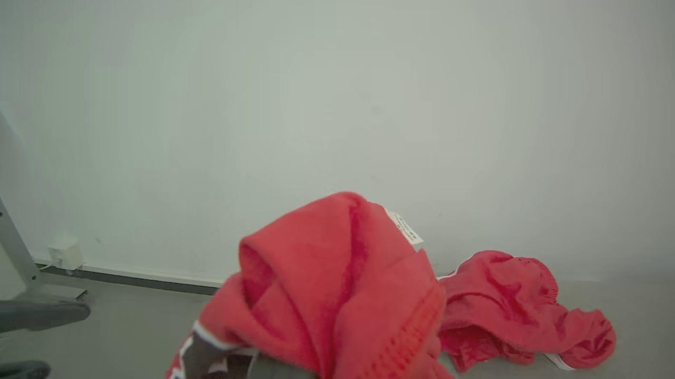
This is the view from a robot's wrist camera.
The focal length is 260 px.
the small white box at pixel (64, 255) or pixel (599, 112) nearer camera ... pixel (599, 112)
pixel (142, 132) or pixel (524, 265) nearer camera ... pixel (524, 265)
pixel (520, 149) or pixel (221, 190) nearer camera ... pixel (520, 149)
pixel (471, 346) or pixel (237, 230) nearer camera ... pixel (471, 346)
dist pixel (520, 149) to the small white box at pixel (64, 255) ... 139.7 centimeters
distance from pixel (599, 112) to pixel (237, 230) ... 92.0 centimeters
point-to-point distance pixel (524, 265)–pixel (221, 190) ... 68.9 centimeters
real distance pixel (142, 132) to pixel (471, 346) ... 84.4 centimeters
